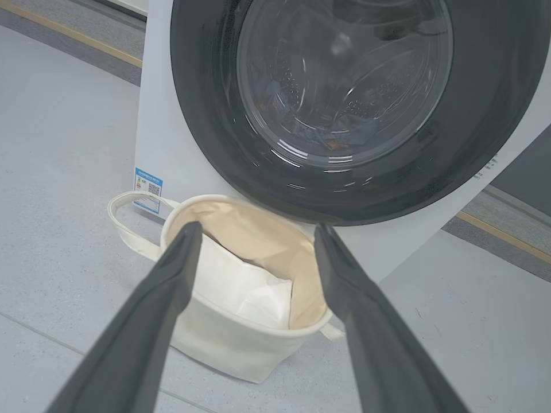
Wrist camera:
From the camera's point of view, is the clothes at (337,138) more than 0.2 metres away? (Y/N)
Y
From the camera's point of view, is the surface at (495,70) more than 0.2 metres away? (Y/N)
Y
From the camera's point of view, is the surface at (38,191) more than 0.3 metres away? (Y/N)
Y
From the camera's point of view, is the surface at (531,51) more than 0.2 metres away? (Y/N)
Y
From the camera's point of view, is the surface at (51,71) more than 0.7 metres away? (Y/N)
Y
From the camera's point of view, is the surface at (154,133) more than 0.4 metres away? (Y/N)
Y
